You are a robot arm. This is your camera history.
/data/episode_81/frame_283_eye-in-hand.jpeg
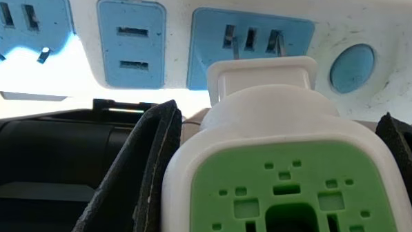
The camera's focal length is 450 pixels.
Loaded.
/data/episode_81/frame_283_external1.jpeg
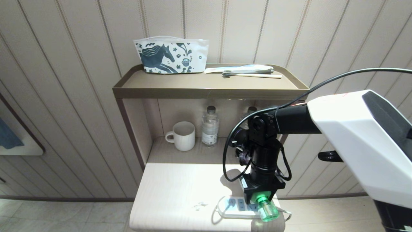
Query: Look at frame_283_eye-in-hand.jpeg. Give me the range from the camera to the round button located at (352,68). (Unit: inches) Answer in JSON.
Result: {"value_in": 7.1}
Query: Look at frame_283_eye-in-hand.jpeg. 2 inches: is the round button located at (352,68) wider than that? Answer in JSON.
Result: {"value": false}
